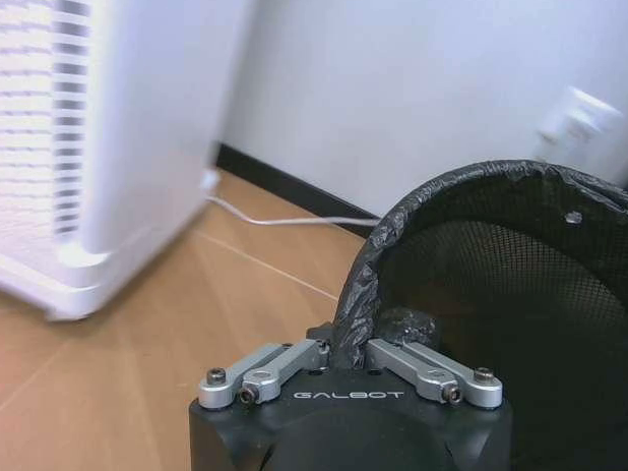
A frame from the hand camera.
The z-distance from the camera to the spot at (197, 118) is 489 millimetres.
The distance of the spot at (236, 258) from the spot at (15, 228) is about 354 millimetres.
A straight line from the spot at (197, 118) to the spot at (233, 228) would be 297 millimetres long.
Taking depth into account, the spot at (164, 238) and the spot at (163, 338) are 135 millimetres apart.
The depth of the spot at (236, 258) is 695 millimetres.
